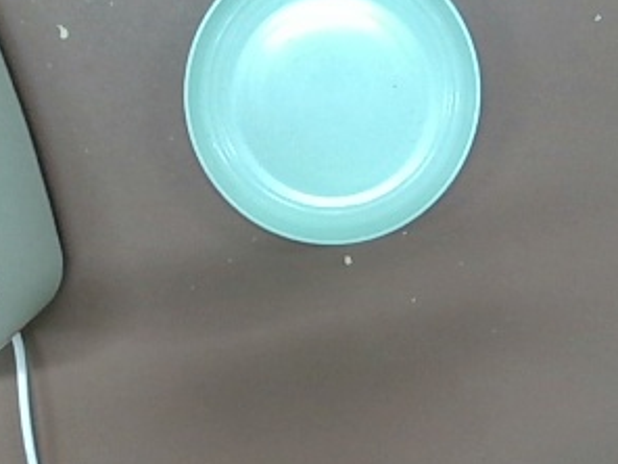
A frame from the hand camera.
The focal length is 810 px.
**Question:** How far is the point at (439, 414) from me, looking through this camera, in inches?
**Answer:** 24.6 inches.

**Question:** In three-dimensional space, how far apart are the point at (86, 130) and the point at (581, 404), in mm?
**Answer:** 427 millimetres.

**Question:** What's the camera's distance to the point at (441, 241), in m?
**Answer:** 0.595 metres.

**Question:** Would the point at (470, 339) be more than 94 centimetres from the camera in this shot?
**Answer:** No.

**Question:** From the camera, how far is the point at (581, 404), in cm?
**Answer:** 62.4 centimetres.

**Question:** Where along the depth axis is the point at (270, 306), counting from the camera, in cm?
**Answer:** 60.7 centimetres.

